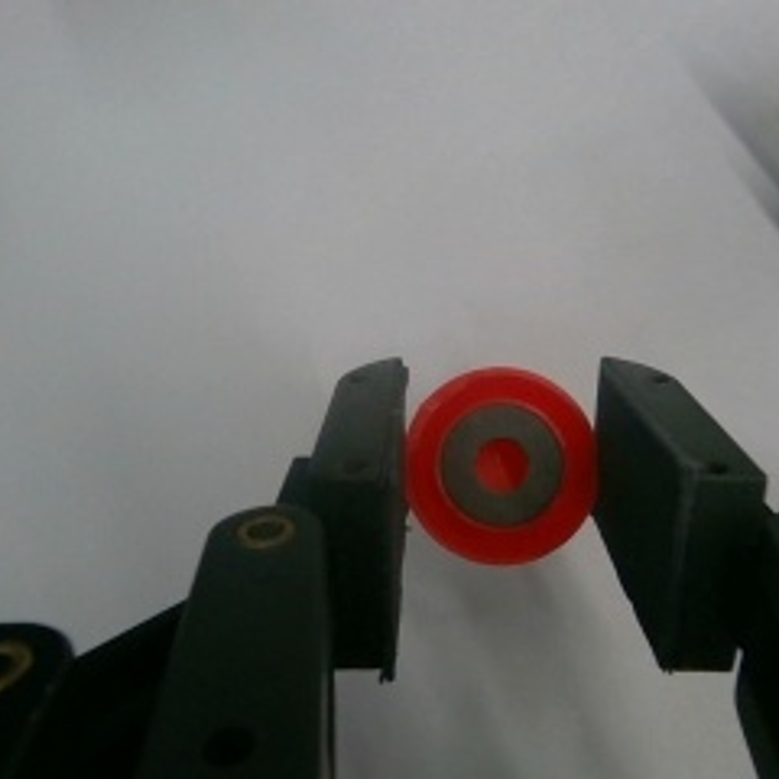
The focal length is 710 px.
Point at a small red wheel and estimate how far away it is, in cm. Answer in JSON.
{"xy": [501, 439], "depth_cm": 8.9}
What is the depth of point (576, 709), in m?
0.13
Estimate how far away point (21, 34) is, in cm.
19.7
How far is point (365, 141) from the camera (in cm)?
17.6
